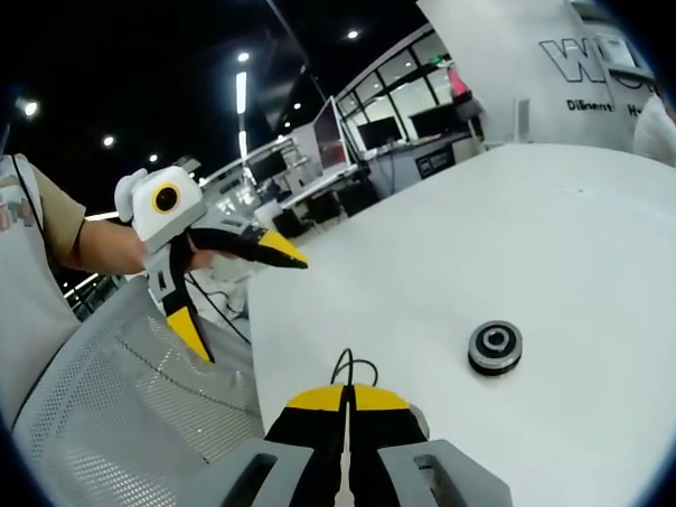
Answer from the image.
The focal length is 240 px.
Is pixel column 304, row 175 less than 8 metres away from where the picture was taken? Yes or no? Yes.
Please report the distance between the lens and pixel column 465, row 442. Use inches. 3.7 inches.
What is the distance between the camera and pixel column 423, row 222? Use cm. 40.7 centimetres.
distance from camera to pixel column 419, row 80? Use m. 2.789 metres.
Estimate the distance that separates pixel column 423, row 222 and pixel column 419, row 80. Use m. 3.726 metres.
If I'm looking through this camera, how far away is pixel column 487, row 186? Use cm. 44.2 centimetres.
